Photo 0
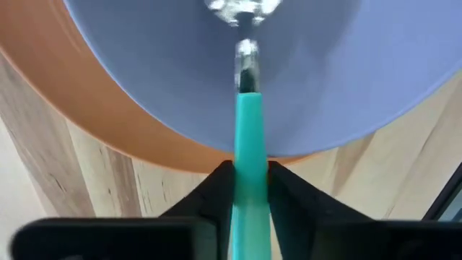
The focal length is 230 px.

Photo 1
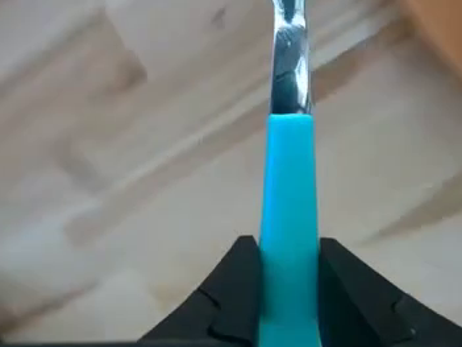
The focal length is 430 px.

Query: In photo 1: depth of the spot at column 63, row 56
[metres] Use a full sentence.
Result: The camera is separated from the spot at column 63, row 56 by 0.235 m.
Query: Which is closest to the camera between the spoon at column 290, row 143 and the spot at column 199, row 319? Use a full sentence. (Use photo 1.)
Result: The nearer to the camera, of the spoon at column 290, row 143 and the spot at column 199, row 319, is the spot at column 199, row 319.
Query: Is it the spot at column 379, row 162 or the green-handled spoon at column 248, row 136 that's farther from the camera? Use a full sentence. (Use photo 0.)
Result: Depth comparison of the spot at column 379, row 162 and the green-handled spoon at column 248, row 136: the farther is the spot at column 379, row 162.
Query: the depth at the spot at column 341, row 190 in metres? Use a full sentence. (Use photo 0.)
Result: Measured from the camera, the spot at column 341, row 190 is 0.237 m away.
